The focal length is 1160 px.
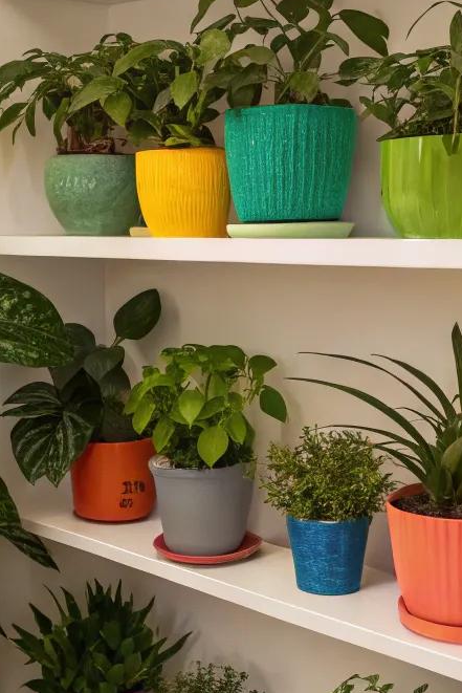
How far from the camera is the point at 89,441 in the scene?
197 centimetres

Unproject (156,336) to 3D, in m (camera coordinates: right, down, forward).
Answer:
(-0.14, -0.02, 2.14)

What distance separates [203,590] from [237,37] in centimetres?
86

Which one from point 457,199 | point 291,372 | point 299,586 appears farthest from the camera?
point 291,372

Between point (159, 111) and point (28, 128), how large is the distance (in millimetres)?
320

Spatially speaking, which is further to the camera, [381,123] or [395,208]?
[381,123]

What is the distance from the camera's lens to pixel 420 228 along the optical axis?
1367mm

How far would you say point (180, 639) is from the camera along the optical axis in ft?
6.83

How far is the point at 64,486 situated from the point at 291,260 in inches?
35.7

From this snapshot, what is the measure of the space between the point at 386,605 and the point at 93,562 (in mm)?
867

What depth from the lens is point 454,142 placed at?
130cm

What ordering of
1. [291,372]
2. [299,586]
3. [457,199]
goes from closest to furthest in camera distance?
[457,199] < [299,586] < [291,372]

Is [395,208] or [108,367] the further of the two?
[108,367]

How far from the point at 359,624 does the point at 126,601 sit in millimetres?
827

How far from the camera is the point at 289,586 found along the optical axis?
1.63 metres

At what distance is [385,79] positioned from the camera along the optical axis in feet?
4.90

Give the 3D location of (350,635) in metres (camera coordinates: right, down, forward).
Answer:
(0.15, 0.36, 1.45)

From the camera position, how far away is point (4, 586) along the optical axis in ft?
7.23

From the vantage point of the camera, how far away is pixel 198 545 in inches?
68.6

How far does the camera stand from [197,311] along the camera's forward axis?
205cm

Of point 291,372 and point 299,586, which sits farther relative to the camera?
point 291,372

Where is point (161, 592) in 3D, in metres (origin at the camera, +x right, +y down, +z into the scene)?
(-0.13, 0.45, 2.13)

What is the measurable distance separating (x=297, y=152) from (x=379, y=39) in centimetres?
22
